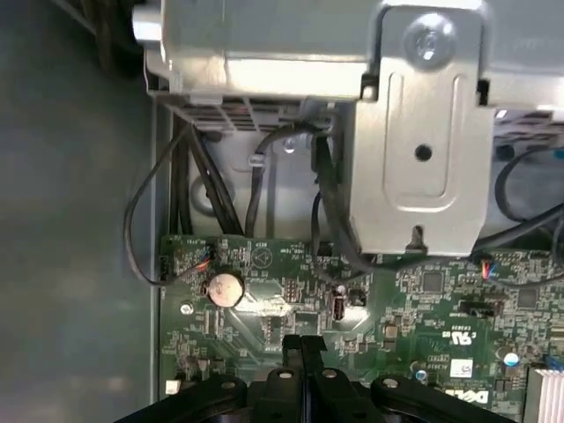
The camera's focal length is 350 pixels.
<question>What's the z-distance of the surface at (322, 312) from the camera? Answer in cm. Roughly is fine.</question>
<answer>The camera is 21 cm from the surface at (322, 312).</answer>
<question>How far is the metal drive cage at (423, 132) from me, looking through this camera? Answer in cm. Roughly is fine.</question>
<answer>Maybe 12 cm.</answer>
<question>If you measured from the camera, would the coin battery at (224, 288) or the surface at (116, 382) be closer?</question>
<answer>The surface at (116, 382) is nearer.</answer>
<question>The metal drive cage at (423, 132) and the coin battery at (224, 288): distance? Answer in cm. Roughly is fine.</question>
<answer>Roughly 14 cm in a straight line.</answer>
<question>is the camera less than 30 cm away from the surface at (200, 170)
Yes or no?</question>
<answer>Yes.</answer>
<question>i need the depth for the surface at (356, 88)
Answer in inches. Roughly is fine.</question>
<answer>5 in or so.</answer>
